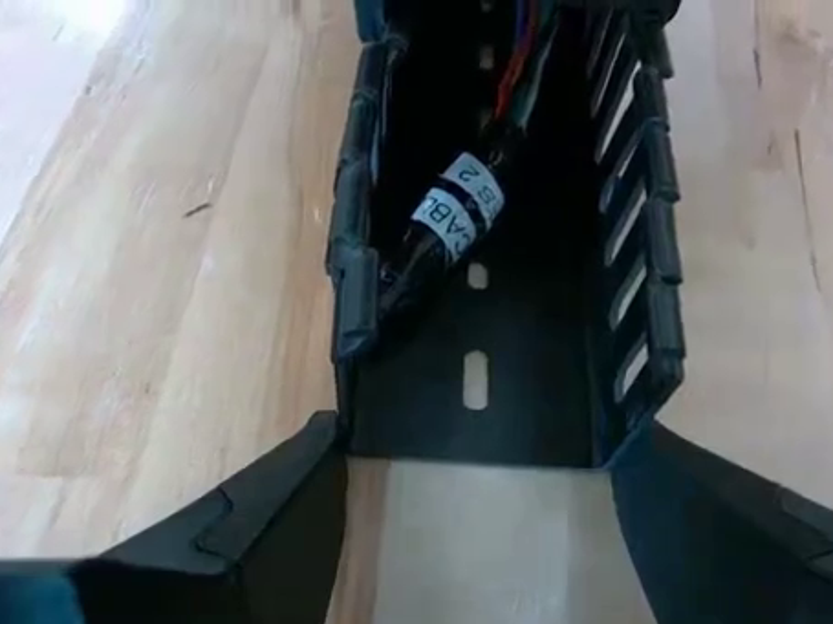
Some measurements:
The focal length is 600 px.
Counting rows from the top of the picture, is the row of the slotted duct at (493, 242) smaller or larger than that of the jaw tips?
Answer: smaller
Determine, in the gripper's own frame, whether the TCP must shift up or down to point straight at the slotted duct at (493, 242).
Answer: up
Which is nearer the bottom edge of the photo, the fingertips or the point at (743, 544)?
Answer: the point at (743, 544)
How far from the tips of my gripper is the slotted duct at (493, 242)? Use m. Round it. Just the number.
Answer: 0.04
